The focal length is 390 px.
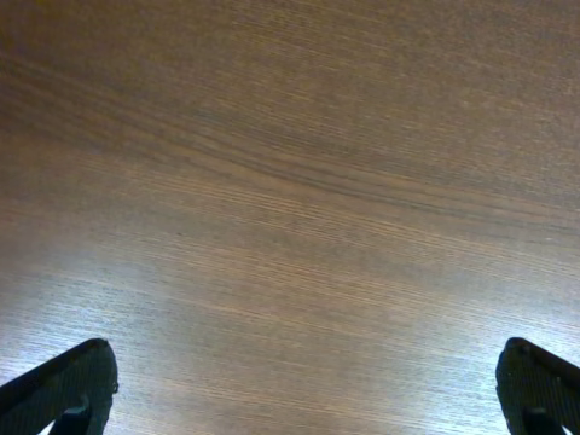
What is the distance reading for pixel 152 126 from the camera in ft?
0.911

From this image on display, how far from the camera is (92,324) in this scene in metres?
0.312

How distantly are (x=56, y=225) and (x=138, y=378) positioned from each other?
5.35 inches

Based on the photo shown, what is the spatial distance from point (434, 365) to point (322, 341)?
93 millimetres

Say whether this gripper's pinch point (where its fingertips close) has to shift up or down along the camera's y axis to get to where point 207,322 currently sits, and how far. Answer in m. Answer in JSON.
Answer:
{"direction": "down", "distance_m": 0.047}

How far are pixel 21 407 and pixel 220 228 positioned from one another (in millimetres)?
225

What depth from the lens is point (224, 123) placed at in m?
0.275

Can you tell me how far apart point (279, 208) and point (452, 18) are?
0.173 metres

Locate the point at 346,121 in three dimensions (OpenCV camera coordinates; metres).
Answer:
(0.039, -0.067, 0.271)

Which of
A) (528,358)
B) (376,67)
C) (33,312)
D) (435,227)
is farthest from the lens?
(33,312)

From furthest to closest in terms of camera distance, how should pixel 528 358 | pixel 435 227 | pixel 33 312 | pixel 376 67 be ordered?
pixel 33 312 > pixel 435 227 > pixel 376 67 > pixel 528 358

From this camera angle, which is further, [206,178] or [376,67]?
[206,178]

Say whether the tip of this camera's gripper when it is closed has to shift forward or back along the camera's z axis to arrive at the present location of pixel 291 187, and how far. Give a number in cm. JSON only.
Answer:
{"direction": "forward", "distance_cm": 18.7}

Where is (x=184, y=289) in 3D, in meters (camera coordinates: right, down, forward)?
(-0.080, 0.055, 0.302)

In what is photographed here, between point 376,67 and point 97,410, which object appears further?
point 376,67

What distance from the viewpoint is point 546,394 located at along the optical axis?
0.073 m

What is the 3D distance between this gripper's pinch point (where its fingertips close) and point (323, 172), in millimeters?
196

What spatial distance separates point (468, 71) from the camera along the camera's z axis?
260 millimetres

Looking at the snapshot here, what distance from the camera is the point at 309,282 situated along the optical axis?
0.297 metres

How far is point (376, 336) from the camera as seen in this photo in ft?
0.997

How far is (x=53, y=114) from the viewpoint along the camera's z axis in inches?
10.99

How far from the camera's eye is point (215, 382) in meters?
0.318

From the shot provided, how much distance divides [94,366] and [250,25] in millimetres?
236

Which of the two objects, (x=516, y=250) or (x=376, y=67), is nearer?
(x=376, y=67)

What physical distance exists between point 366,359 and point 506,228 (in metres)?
0.147

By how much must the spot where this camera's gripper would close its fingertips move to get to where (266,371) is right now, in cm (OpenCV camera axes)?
(-2.3, 8.9, 21.9)

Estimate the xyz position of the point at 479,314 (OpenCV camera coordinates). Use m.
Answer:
(0.147, 0.076, 0.296)
